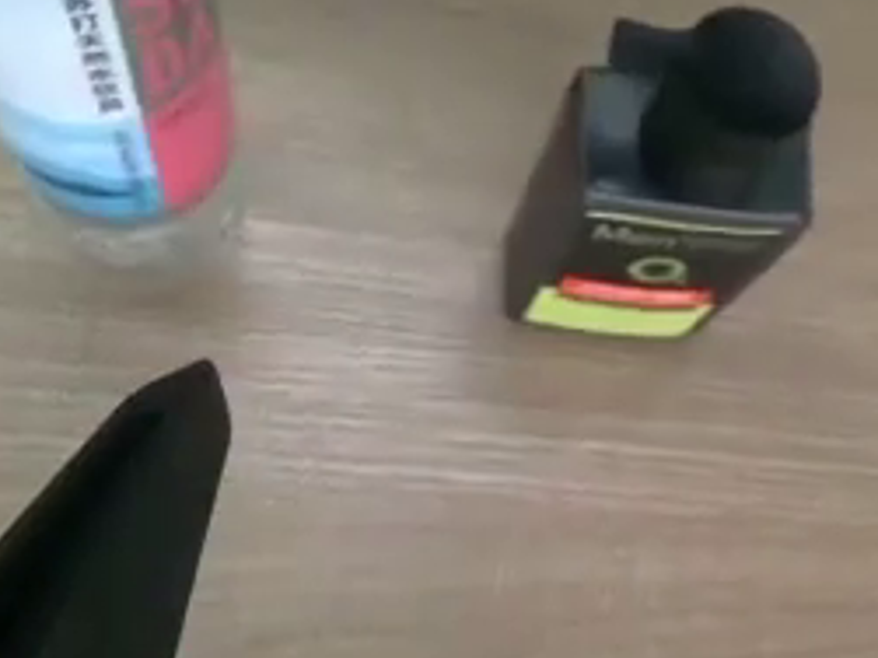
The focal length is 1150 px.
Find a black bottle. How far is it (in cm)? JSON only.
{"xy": [666, 197], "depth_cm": 28.0}
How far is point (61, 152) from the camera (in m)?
0.26
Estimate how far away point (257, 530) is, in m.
0.34
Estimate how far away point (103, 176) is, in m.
0.27
